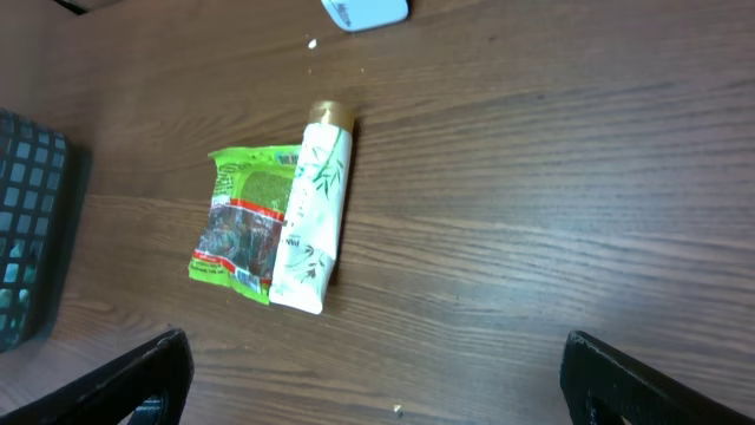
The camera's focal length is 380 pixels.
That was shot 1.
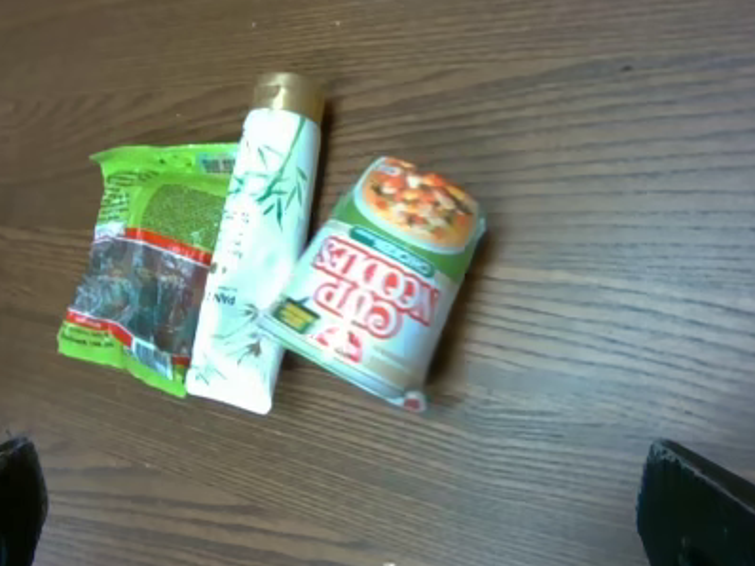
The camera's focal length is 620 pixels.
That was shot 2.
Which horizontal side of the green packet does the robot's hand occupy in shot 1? right
